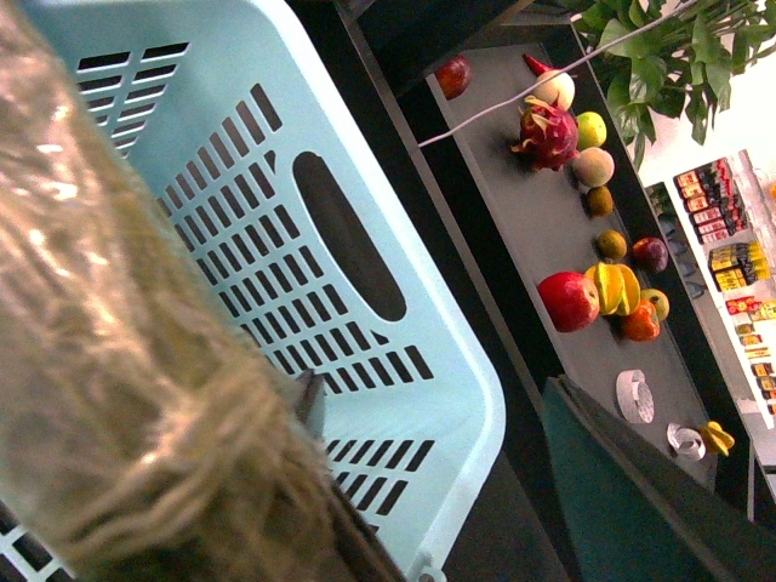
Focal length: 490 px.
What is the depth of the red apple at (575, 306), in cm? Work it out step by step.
True size ≈ 9.2 cm
Edge pixels: (558, 273), (585, 326)
Size in pixels = √((585 - 558)² + (326 - 273)²) = 59 px
Depth = focal length × true size / size in pixels = 490 × 9.2 / 59 = 76.4 cm
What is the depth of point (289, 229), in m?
0.290
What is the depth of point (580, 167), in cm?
103.0
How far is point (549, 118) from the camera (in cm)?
82.4
